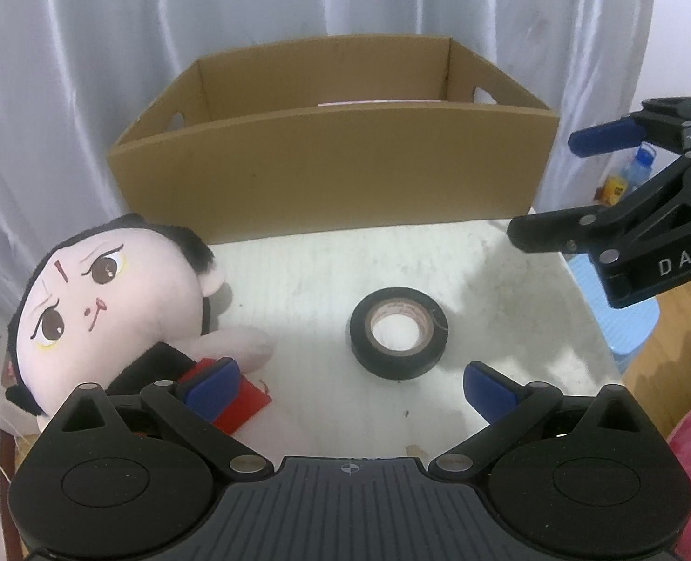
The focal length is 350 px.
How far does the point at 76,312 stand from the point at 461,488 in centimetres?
20.1

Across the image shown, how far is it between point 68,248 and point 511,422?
260 mm

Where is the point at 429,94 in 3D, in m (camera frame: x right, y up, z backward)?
(0.109, 0.244, -0.398)

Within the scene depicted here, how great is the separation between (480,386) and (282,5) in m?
0.524

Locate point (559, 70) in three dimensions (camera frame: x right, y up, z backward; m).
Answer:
(0.302, 0.299, -0.354)

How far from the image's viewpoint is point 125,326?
161 mm

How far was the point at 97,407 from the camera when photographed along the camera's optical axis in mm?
71

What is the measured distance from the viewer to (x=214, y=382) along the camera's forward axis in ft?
0.354

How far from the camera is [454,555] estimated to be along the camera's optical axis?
0.038 metres

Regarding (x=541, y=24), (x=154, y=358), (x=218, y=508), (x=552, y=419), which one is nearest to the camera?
(x=218, y=508)

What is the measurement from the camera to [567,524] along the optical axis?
3.7cm

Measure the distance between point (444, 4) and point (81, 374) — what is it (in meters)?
0.529

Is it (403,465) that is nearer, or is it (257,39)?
(403,465)

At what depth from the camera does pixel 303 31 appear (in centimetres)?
40.7

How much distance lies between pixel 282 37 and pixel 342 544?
55.5cm

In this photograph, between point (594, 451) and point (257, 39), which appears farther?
point (257, 39)

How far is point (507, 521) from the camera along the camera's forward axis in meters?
0.043

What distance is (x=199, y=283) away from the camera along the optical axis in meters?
0.219

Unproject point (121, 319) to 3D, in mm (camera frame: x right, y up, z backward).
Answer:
(-123, -21, -161)

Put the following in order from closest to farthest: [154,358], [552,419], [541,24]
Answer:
[552,419]
[154,358]
[541,24]

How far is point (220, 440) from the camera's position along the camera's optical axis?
68 mm

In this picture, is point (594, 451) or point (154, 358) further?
point (154, 358)
